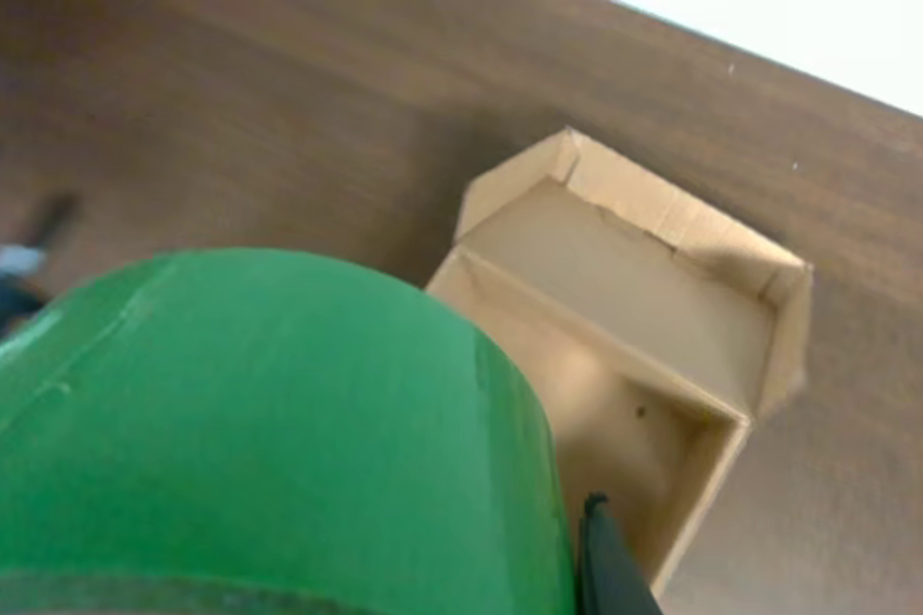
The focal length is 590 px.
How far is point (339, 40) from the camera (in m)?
0.49
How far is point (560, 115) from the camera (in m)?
0.47
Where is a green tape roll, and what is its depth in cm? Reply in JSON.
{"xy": [270, 470], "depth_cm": 5.5}
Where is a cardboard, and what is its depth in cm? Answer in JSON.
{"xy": [641, 303], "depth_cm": 36.0}
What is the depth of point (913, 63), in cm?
42.1
